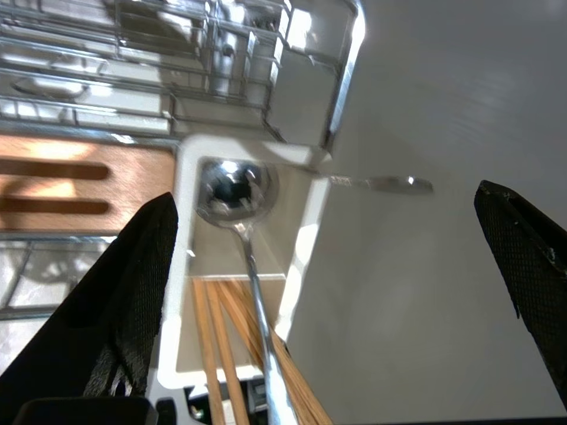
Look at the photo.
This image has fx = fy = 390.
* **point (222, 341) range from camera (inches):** 10.1
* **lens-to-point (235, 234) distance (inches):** 9.2
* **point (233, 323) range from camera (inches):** 10.6
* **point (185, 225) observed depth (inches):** 7.9
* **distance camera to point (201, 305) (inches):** 10.3
